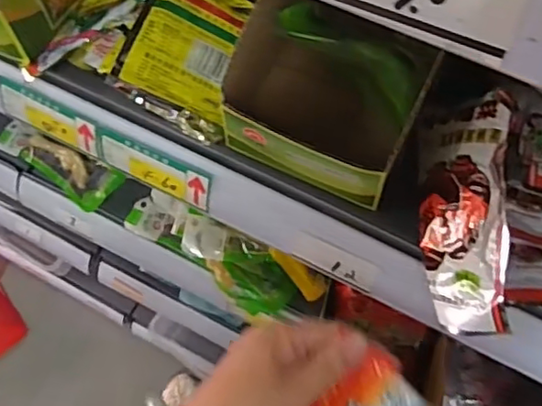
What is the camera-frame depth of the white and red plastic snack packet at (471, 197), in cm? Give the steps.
Opposite edges: (481, 99), (474, 335)
Actual size parallel to the image plane ~ 13.7 cm
Apparent size = sqrt((481 - 474)**2 + (335 - 99)**2) = 236 px
Focal length ~ 610 px
Distance from the camera = focal length * actual size / apparent size = 610 * 13.7 / 236 = 35.4 cm
